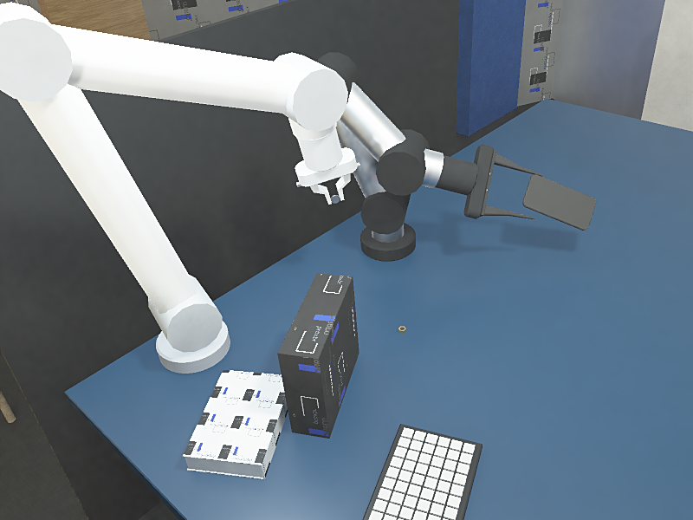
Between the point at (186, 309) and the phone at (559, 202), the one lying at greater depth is the phone at (559, 202).
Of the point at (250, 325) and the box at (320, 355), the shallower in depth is the box at (320, 355).
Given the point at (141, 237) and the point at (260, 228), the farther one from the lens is the point at (260, 228).
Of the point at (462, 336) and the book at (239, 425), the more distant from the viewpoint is the point at (462, 336).
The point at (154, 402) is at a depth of 1.103 m.
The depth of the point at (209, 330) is 1.133 m.
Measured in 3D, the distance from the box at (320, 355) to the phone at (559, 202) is 0.655 m.
